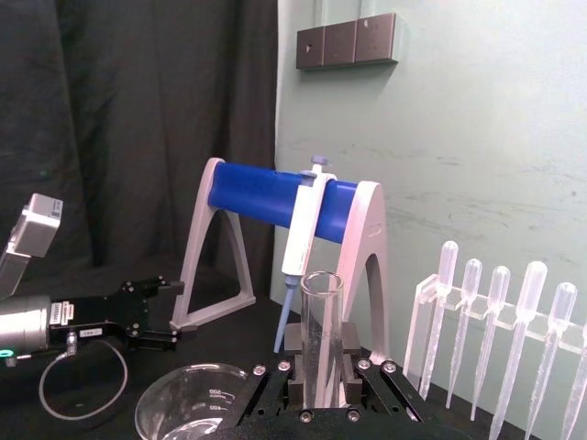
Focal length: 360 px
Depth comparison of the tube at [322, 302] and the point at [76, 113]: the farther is the point at [76, 113].
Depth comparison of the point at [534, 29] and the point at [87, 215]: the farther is the point at [87, 215].
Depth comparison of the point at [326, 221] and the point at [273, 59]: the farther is the point at [273, 59].
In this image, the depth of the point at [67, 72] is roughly 0.690 m.
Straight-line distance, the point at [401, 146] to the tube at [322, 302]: 0.721 m.
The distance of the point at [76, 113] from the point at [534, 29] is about 0.851 m.
